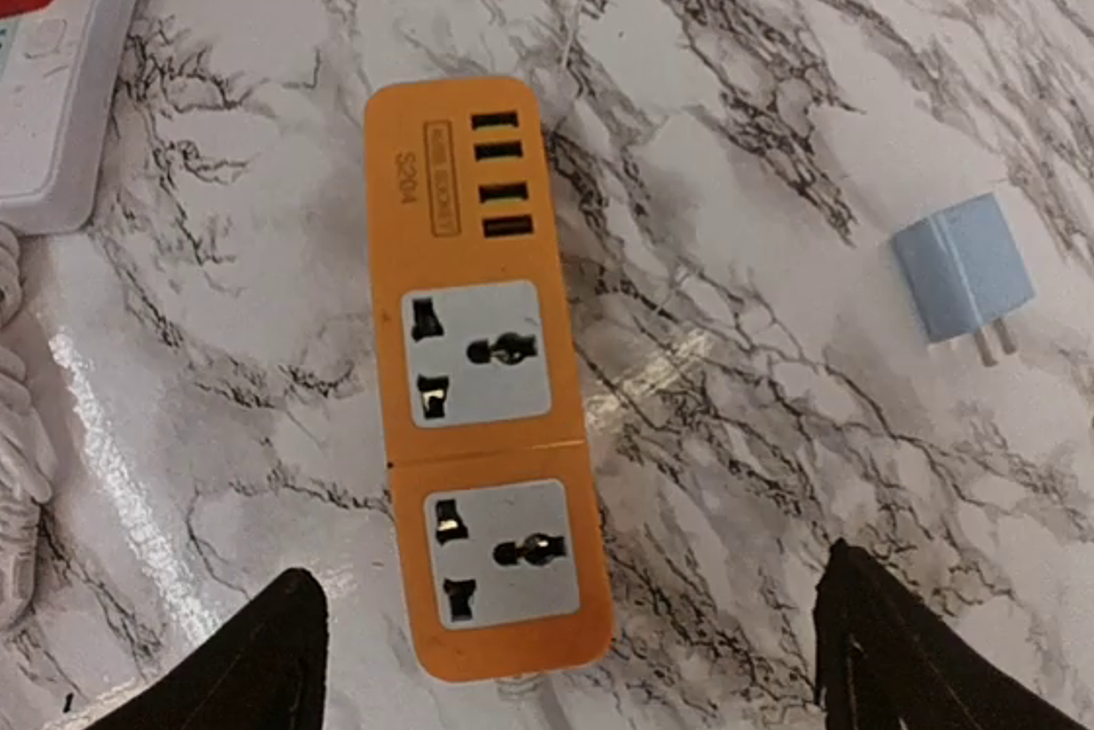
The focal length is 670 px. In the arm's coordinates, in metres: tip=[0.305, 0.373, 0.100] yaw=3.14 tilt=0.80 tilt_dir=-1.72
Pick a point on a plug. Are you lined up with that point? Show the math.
Plug: at (968, 280)
Spot straight below the gripper: (524, 567)
Gap right in the picture ~ 0.147 m
Gap up in the picture ~ 0.076 m
Picture right, in the arm's axes = (cos(yaw), sin(yaw)) = (cos(3.14), sin(3.14)) = (-1.000, 0.002)
Picture up, in the arm's axes = (-sin(yaw), cos(yaw)) = (-0.002, -1.000)
Move = gap right * picture right + gap up * picture up = 0.147 * (-1.000, 0.002) + 0.076 * (-0.002, -1.000) = (-0.147, -0.076) m
Target = tip + move = (0.305, 0.373) + (-0.147, -0.076) = (0.158, 0.297) m
Distance to move = sqrt((-0.147)**2 + (-0.076)**2) = 0.165 m
Lined up (within 0.02 m)? 0.165 >= 0.02, so no
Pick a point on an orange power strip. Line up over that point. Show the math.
Orange power strip: at (490, 471)
Spot straight below the gripper: (524, 567)
Gap right in the picture ~ -0.008 m
Gap up in the picture ~ 0.024 m
Picture right, in the arm's axes = (cos(yaw), sin(yaw)) = (cos(3.14), sin(3.14)) = (-1.000, 0.002)
Picture up, in the arm's axes = (-sin(yaw), cos(yaw)) = (-0.002, -1.000)
Move = gap right * picture right + gap up * picture up = -0.008 * (-1.000, 0.002) + 0.024 * (-0.002, -1.000) = (0.008, -0.024) m
Target = tip + move = (0.305, 0.373) + (0.008, -0.024) = (0.313, 0.349) m
Distance to move = sqrt(0.008**2 + (-0.024)**2) = 0.025 m
Lined up already (within 0.02 m)? 0.025 >= 0.02, so no
